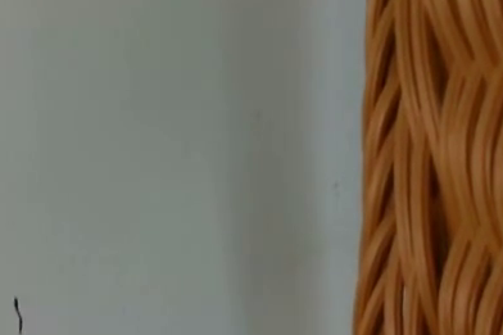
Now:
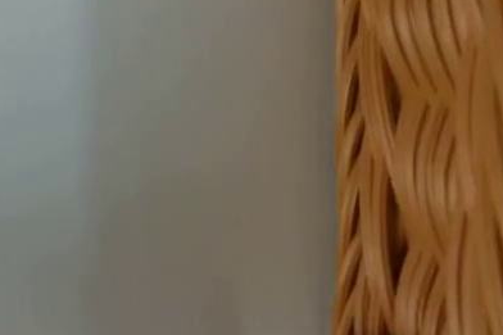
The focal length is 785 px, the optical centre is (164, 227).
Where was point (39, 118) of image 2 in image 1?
out of view
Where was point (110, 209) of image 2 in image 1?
out of view
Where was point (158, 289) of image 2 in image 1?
out of view
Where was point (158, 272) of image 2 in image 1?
out of view
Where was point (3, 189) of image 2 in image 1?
out of view
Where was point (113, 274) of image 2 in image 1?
out of view
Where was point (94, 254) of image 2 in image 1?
out of view
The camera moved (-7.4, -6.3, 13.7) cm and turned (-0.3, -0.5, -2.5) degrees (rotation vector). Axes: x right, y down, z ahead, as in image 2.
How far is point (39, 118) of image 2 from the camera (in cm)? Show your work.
In image 1: out of view, so can't triangulate
Estimated depth ≈ 13.2 cm
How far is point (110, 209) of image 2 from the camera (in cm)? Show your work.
In image 1: out of view, so can't triangulate
Estimated depth ≈ 13.9 cm
